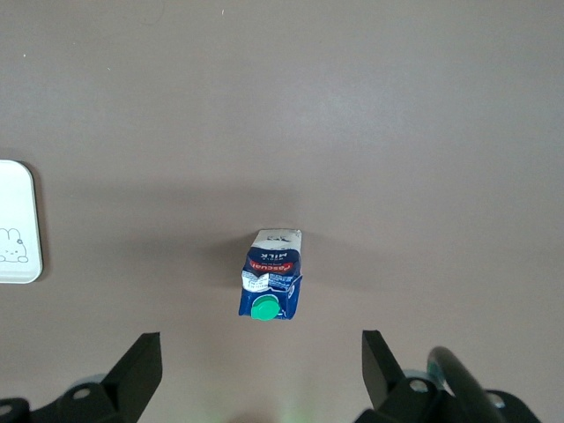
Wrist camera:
[INFO] sensor-to-pixel (x=261, y=183) distance: 58.5 cm
[INFO] sensor-to-pixel (x=517, y=69) distance: 54.5 cm
[INFO] sensor-to-pixel (x=459, y=149) distance: 57.1 cm
[INFO] sensor-to-pixel (x=335, y=189) distance: 58.6 cm
[INFO] sensor-to-pixel (x=263, y=23) distance: 53.4 cm
